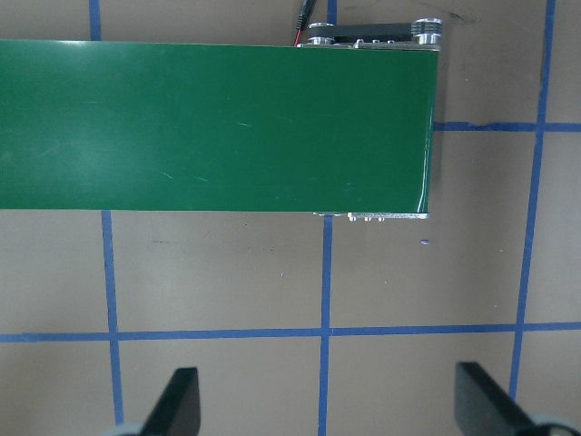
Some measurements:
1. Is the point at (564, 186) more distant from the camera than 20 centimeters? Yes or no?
yes
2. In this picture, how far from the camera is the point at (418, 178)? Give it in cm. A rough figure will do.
40 centimeters
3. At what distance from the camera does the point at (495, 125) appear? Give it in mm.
466 millimeters
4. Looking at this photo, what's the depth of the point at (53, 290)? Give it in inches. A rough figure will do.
18 inches
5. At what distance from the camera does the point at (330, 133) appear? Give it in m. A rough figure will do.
0.39 meters
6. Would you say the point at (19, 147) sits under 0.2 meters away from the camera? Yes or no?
no
